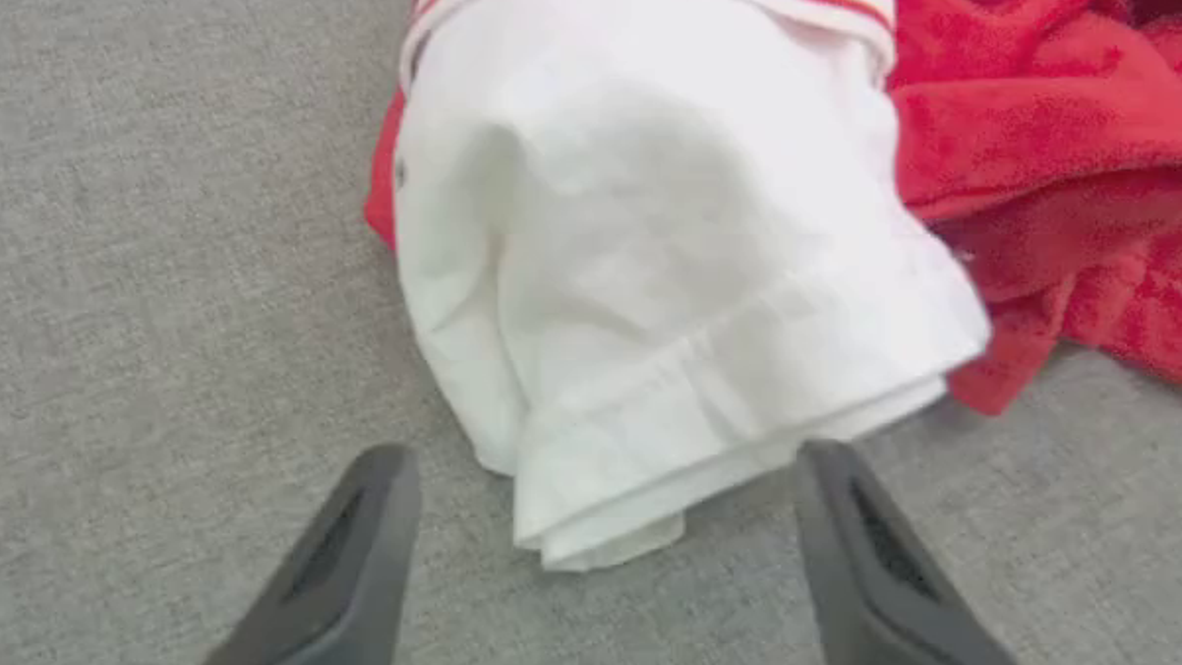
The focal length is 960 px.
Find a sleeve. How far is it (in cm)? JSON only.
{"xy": [653, 203], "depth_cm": 12.2}
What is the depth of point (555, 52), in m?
0.123
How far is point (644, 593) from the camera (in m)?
0.159
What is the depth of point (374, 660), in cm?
8.6
